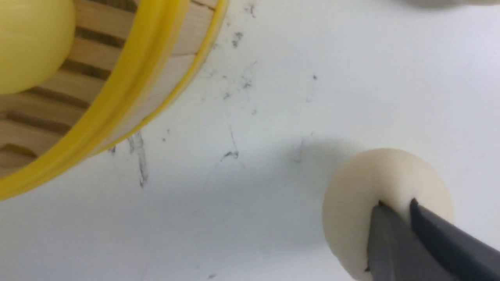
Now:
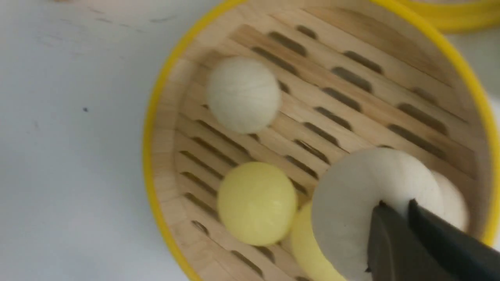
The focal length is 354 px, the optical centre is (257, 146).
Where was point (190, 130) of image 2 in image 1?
out of view
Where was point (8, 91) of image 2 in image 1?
out of view
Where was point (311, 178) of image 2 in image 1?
out of view
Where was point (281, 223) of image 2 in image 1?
out of view
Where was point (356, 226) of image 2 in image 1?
moved
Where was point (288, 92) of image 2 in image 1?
out of view
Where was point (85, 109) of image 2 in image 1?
out of view
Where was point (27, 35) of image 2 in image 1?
out of view
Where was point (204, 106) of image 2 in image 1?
out of view
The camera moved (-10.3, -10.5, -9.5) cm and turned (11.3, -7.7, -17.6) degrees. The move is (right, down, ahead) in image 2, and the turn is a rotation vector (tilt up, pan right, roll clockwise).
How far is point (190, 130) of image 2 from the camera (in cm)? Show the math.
Match in image 1: out of view, so can't triangulate
Depth by eye ≈ 27.9 cm
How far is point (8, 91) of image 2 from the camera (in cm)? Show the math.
Match in image 1: out of view, so can't triangulate
Depth by eye ≈ 36.9 cm
